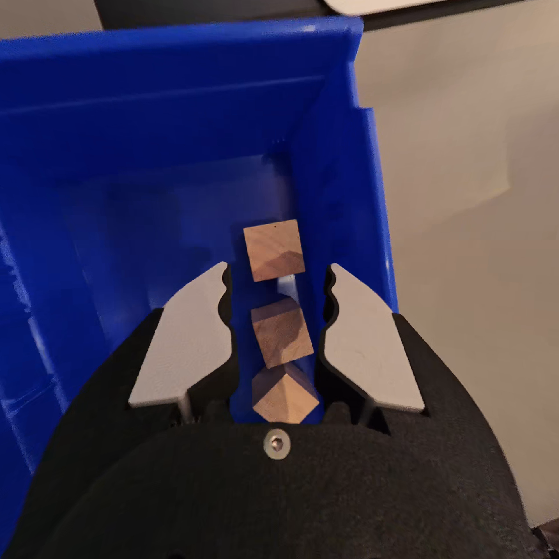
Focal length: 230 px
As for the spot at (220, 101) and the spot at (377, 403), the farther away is the spot at (220, 101).
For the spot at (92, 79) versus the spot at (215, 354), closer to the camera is the spot at (215, 354).
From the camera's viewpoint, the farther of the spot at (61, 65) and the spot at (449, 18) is the spot at (449, 18).
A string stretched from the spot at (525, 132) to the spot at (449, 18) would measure 0.124 m.
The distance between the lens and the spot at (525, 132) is 0.224 m.
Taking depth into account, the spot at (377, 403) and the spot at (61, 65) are 0.162 m apart.
